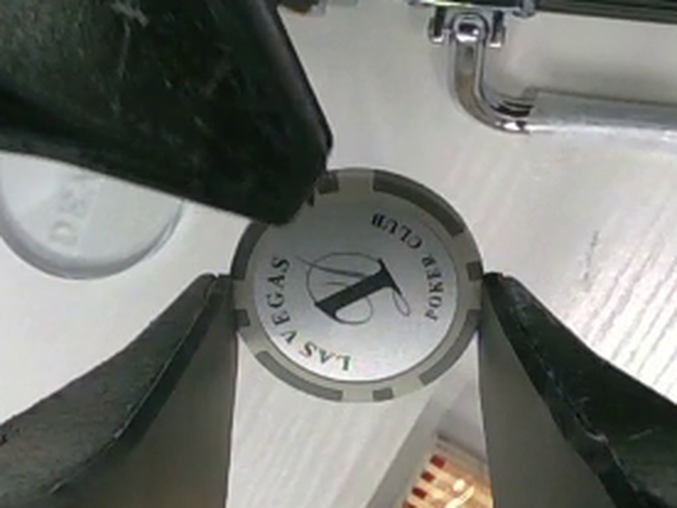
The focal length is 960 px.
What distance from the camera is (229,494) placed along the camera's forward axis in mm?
302

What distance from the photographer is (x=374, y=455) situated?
0.295m

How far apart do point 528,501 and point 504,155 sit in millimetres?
187

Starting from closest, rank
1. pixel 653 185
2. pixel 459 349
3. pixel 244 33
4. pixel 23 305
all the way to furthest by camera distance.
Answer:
1. pixel 244 33
2. pixel 459 349
3. pixel 653 185
4. pixel 23 305

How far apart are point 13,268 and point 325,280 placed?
0.600ft

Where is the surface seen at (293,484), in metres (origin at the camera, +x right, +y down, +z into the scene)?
(-0.014, 0.070, 0.299)

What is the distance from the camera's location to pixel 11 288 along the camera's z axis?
30.3 cm

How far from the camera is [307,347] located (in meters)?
0.153

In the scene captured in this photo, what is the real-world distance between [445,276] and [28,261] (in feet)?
0.610

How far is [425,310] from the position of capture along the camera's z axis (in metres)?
0.149

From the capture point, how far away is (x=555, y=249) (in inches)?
11.06

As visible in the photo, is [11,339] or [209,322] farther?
[11,339]

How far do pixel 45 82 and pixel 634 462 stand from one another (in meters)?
0.067

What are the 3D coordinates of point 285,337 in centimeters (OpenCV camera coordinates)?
(-0.8, 1.3, 15.3)

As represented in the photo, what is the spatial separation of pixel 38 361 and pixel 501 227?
0.149 meters

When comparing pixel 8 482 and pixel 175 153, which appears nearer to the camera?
pixel 8 482

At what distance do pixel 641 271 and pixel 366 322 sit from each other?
0.153m

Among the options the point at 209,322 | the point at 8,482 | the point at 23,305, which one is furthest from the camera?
the point at 23,305

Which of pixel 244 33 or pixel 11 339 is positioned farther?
pixel 11 339

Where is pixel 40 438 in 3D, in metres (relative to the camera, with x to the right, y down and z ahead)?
(-0.026, 0.016, 0.087)

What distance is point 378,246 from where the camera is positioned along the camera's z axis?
0.145 m

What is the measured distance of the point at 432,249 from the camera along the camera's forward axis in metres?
0.145

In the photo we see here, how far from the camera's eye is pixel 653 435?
0.280 feet
